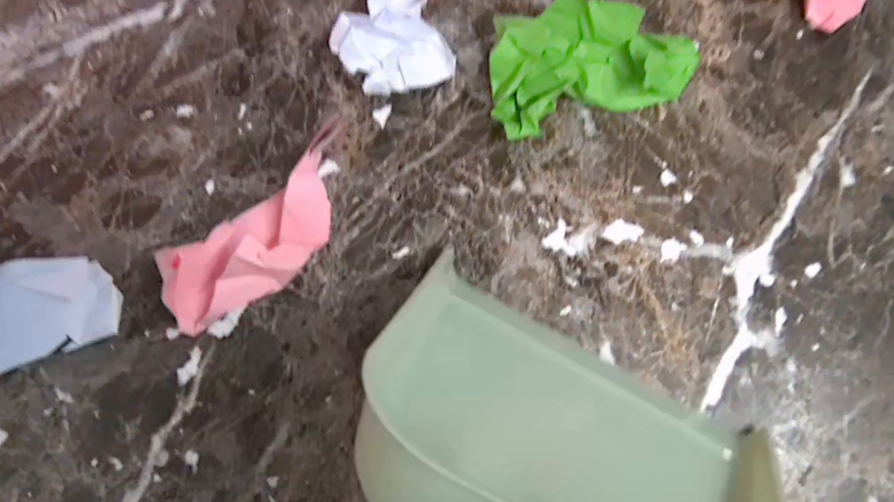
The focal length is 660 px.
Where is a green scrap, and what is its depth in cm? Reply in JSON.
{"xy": [579, 51], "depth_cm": 24.3}
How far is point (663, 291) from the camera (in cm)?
24.9
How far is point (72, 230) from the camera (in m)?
0.227
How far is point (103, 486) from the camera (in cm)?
21.3
